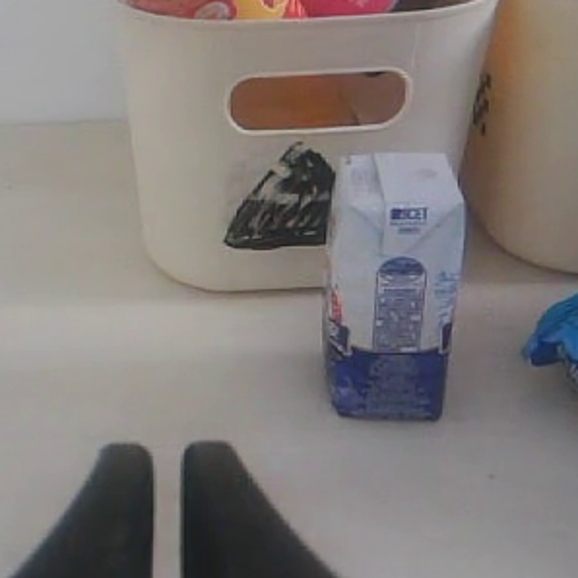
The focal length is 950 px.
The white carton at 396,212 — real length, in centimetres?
10.9
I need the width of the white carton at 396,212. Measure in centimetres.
4.9
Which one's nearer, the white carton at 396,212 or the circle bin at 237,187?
white carton
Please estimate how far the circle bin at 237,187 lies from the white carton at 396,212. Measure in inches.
4.5
